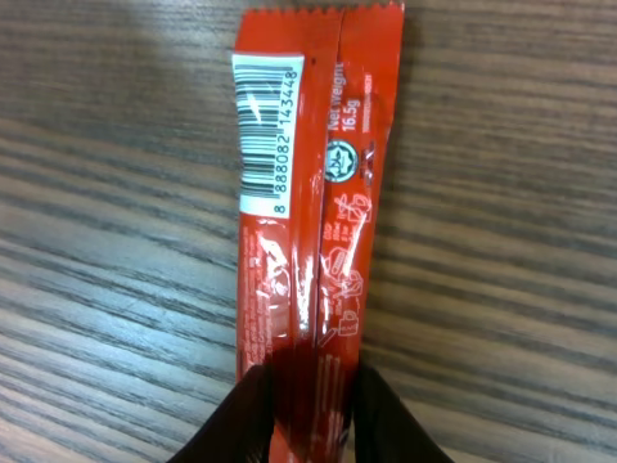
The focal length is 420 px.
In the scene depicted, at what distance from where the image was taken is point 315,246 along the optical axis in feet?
0.274

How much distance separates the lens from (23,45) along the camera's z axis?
10.6 cm

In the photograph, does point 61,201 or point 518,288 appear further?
point 61,201

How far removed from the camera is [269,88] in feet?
0.275

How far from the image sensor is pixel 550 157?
3.15 inches

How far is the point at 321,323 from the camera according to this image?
8.5 cm

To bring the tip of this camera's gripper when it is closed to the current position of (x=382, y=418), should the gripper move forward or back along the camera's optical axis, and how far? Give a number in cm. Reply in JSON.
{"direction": "back", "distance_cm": 2.7}

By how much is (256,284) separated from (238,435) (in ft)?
0.108

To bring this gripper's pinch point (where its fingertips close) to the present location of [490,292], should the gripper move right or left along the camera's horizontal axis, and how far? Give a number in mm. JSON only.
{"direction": "right", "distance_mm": 37}

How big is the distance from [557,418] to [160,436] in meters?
0.100

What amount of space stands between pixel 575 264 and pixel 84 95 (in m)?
0.119

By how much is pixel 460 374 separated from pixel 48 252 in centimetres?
11.1

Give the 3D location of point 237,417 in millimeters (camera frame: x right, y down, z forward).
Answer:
(-11, 30, 67)

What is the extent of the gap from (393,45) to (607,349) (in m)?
0.074

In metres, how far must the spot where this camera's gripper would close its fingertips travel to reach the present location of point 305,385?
0.009

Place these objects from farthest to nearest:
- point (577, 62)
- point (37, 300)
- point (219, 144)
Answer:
point (37, 300), point (219, 144), point (577, 62)

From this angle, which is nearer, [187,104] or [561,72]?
[561,72]

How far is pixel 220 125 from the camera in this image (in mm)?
96

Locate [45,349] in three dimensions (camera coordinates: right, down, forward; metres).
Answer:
(-0.077, 0.034, 0.122)

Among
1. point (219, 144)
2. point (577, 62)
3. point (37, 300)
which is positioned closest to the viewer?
point (577, 62)

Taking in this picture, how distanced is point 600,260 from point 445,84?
0.152 ft

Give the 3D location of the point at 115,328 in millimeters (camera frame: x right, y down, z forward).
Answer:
(-53, 26, 114)

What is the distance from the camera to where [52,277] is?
0.382 feet

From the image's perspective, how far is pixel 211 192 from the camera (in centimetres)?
10.0

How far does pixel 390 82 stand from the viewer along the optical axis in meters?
0.080

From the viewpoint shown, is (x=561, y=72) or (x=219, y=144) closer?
(x=561, y=72)

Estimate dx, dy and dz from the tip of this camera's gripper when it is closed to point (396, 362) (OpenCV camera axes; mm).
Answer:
(19, -5, 0)
